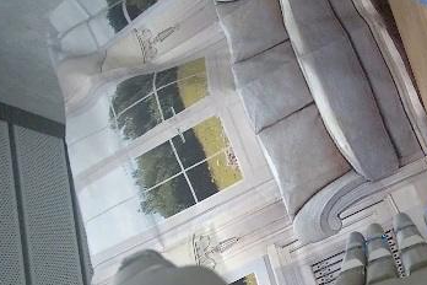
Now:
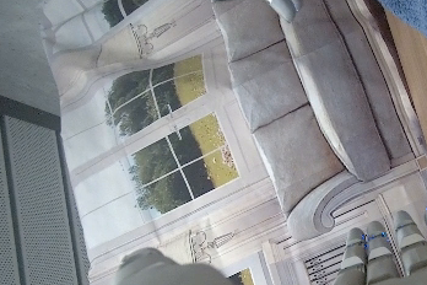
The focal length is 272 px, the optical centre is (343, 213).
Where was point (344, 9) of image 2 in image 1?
[348, 6]
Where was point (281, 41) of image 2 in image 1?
[285, 40]
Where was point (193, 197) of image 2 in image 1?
[197, 200]
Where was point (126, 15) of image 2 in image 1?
[131, 20]
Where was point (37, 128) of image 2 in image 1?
[45, 137]
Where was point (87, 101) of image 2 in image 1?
[91, 106]
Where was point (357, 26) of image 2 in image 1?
[363, 23]
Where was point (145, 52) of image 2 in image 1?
[149, 56]
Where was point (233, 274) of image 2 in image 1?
[238, 279]
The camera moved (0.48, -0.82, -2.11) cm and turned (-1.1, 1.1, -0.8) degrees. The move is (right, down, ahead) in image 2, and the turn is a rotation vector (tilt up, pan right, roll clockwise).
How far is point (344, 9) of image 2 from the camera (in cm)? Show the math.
Same point in image 1: (348, 6)
Lens distortion: small, but non-square pixels can throw off triangulation
Depth by eye ≈ 63.7 cm
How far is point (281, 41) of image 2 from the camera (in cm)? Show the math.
Same point in image 1: (285, 40)
Lens distortion: small, but non-square pixels can throw off triangulation
Depth by eye ≈ 65.0 cm
